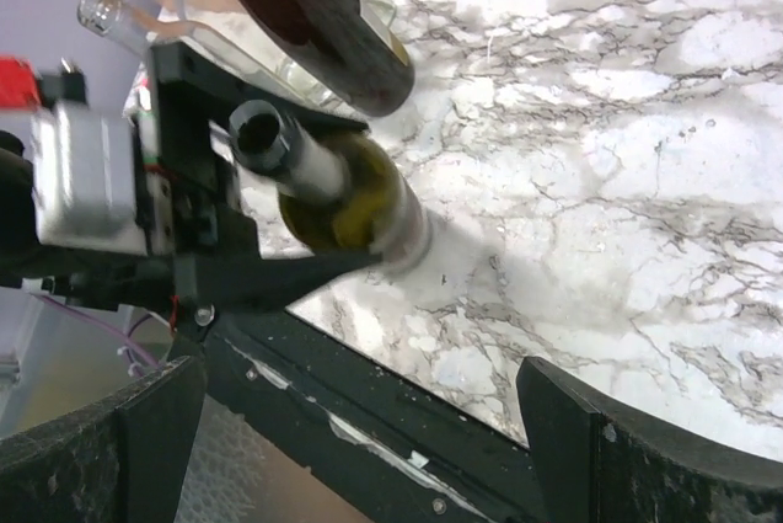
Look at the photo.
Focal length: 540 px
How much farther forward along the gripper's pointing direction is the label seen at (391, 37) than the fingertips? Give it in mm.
That'd be 402 mm.
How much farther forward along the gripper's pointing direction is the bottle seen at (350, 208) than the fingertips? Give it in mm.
That'd be 159 mm.
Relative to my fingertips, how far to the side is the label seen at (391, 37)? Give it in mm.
Maybe 15 mm to the right.
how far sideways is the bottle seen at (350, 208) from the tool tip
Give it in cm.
Roughly 1.2 cm to the left for the bottle seen at (350, 208).
